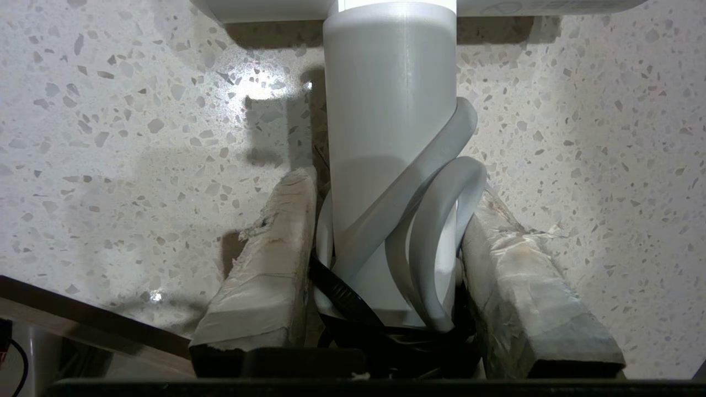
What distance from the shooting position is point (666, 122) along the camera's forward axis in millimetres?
167

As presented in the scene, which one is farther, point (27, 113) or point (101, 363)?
point (101, 363)

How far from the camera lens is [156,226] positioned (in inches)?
5.56

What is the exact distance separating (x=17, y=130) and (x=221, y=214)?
7.6 centimetres

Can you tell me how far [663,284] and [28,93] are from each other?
30.1cm

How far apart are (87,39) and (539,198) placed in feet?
0.64

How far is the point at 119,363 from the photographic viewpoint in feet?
0.49

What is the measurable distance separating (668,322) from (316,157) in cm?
21.5

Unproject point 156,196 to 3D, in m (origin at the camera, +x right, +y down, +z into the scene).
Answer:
(-0.078, -0.002, 0.139)

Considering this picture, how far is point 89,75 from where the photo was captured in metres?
0.13

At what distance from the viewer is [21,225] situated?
133 mm

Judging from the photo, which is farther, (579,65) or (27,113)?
(579,65)

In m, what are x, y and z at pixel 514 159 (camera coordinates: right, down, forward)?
(0.072, -0.019, 0.159)

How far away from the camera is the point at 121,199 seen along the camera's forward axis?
0.14m

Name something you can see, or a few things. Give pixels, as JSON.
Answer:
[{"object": "coiled cord", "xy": [436, 220]}]

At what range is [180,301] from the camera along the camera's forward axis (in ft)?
0.49

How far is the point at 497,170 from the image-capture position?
0.520 feet

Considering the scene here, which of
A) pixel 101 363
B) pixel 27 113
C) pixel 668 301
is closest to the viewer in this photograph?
pixel 27 113
